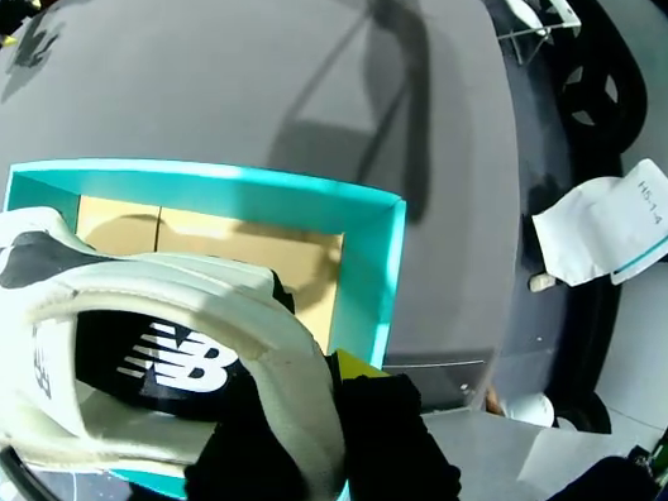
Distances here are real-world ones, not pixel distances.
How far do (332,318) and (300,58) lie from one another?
0.33m

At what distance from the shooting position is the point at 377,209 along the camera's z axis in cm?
17.6

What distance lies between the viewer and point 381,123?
0.31 meters

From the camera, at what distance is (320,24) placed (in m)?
0.29

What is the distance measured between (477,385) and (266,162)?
448mm

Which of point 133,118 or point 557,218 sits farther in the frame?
point 557,218

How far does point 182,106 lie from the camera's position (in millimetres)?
265

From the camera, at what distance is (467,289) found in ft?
1.11

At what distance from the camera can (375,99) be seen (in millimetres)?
308

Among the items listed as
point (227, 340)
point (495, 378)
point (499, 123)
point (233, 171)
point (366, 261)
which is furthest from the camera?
point (495, 378)

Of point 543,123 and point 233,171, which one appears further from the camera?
point 543,123

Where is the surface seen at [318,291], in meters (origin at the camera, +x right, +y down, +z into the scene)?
(-0.017, 0.045, 0.291)

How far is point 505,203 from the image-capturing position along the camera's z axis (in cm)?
35.0

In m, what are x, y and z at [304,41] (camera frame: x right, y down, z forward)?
(-0.040, -0.293, 0.289)

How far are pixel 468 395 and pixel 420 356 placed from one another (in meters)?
0.14

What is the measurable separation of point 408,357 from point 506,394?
5.307 feet

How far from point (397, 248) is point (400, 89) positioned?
27.2 cm

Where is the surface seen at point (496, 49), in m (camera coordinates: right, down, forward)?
(0.333, -0.409, 0.353)

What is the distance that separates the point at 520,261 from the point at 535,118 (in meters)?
1.06

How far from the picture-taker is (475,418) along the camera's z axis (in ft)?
0.95

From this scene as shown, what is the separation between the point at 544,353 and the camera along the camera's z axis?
4.412 feet

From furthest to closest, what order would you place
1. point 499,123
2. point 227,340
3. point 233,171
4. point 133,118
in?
1. point 499,123
2. point 133,118
3. point 233,171
4. point 227,340
